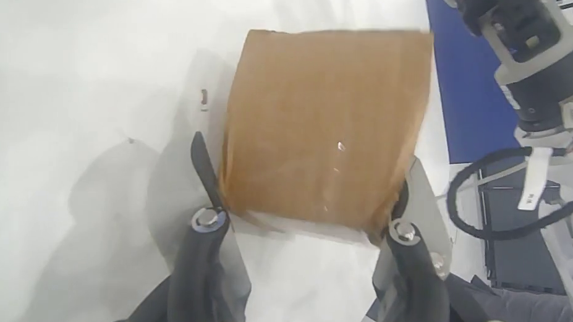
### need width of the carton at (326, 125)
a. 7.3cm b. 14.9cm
a. 7.3cm

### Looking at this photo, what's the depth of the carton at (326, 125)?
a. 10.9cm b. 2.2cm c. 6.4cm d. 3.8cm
a. 10.9cm

